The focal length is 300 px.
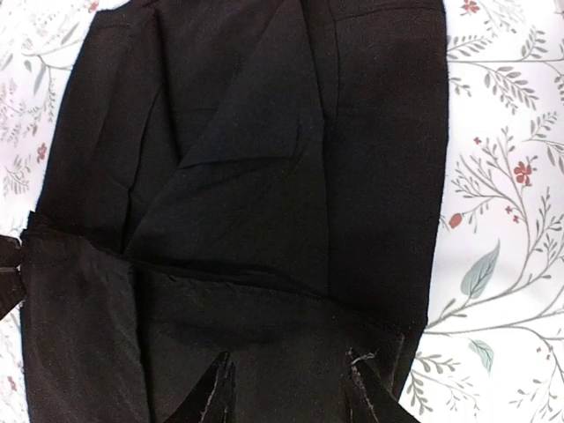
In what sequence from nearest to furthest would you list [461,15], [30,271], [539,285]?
[539,285], [461,15], [30,271]

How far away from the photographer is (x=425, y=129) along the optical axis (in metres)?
0.132

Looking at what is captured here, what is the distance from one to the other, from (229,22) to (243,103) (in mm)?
68

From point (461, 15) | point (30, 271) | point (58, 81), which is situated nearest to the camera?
point (461, 15)

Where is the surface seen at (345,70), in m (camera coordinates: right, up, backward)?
(0.030, 0.068, -0.134)

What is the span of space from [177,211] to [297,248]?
0.057 metres

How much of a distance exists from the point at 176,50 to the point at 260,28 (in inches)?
2.20

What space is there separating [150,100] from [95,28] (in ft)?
0.393

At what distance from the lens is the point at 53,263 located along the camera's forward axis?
6.29 inches

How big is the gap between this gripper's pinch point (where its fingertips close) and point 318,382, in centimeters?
4.5

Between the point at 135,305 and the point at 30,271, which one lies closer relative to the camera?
the point at 135,305

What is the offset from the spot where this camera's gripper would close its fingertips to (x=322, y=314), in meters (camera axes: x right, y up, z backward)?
(0.016, 0.005, -0.037)

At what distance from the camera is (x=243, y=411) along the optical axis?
0.124 meters

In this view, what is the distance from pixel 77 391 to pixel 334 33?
26.0 centimetres

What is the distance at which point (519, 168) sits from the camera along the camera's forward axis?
0.415ft

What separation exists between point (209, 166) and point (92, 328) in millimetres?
115

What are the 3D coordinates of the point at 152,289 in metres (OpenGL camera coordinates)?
(-0.062, -0.038, -0.130)

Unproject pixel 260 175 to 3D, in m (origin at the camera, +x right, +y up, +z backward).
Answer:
(-0.010, 0.015, -0.130)

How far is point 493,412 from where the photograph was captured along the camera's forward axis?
115 millimetres

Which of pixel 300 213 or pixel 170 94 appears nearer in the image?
pixel 300 213

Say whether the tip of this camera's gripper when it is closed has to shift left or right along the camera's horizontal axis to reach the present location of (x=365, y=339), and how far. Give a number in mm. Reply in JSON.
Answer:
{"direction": "right", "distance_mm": 36}

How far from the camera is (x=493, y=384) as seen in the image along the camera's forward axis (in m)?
0.118

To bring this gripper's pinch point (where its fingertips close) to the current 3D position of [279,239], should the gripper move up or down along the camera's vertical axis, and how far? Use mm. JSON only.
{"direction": "up", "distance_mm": 39}

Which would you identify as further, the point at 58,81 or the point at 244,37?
the point at 58,81

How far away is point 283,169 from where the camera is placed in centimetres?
13.0

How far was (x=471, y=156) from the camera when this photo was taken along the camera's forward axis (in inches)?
5.23

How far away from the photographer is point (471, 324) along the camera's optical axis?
0.125 m
